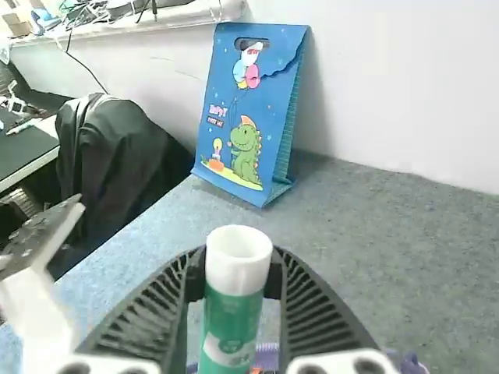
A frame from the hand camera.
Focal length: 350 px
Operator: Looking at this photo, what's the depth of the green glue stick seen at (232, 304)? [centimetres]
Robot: Roughly 11.4cm.
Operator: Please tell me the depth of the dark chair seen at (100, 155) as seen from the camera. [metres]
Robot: 0.759m.
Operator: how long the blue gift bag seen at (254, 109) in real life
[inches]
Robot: Roughly 10.6in.
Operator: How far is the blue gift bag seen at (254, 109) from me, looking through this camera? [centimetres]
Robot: Roughly 54.5cm from the viewpoint.
